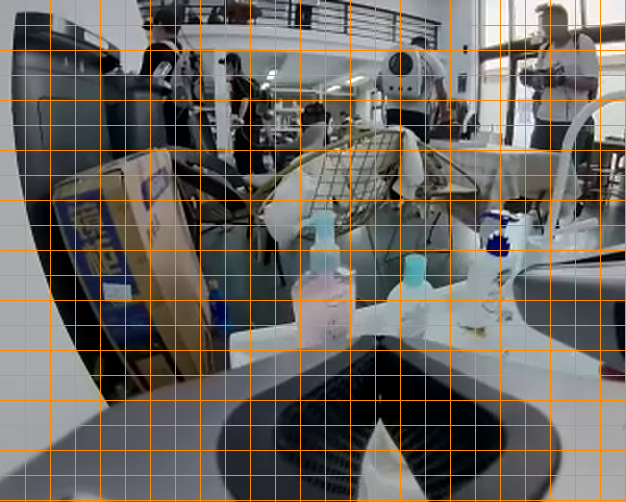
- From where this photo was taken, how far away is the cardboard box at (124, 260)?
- 60 centimeters.
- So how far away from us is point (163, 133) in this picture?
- 158 centimeters.
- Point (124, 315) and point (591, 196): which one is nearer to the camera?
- Point (124, 315).
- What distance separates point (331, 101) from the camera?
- 632 centimeters.
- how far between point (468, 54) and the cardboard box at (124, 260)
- 716 centimeters.
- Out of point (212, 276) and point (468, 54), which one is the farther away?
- Point (468, 54).
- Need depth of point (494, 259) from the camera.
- 33 centimeters.
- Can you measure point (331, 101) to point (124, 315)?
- 686 centimeters.
